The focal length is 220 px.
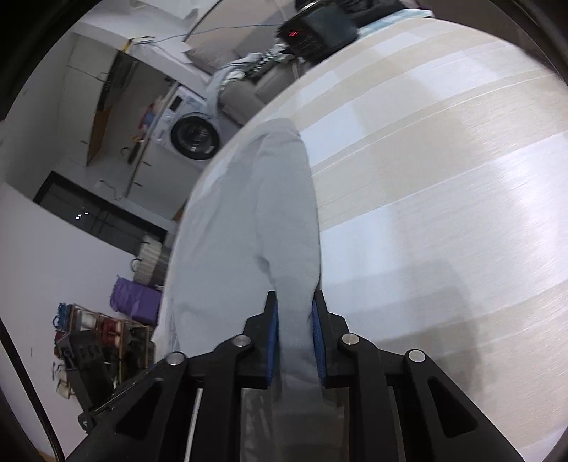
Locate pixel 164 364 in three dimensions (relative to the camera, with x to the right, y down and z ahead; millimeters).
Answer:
(-48, 44, 61)

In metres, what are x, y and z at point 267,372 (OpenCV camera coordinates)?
(-0.010, 0.046, 0.068)

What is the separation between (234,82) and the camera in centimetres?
120.2

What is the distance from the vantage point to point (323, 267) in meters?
0.139

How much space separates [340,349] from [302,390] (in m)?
0.056

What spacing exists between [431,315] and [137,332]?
6.773 feet

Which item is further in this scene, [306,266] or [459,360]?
[306,266]

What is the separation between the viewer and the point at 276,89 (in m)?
1.255

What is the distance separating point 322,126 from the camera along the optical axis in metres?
0.208

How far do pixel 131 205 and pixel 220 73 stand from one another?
2328 millimetres

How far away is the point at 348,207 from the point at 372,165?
0.036 m

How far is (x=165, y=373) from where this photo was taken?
0.186ft

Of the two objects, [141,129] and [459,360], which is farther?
[141,129]

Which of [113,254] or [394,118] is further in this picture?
[113,254]

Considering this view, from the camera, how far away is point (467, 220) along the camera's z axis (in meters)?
0.081

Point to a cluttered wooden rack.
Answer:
(103, 341)

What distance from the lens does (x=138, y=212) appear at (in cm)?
254.3

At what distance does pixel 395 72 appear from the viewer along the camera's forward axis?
0.515 ft
